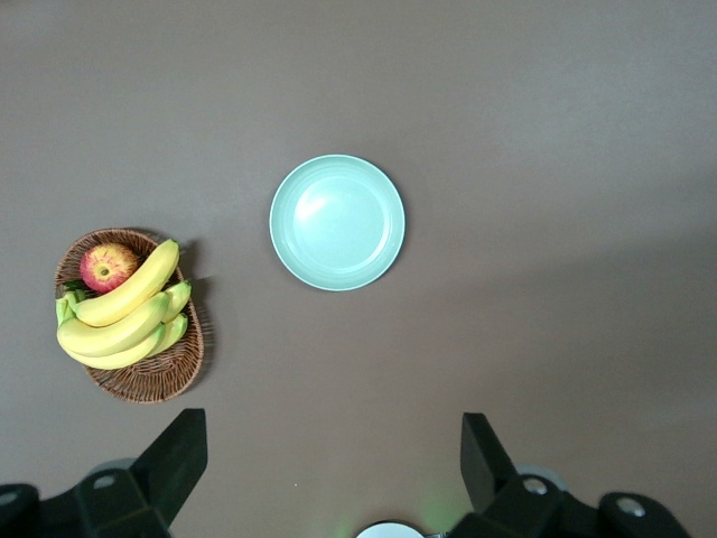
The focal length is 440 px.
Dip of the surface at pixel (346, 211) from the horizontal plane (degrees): 1
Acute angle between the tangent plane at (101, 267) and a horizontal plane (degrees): 7
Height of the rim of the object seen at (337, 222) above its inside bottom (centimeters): 1.9
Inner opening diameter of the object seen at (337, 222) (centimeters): 18.6
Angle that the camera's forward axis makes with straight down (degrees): 9
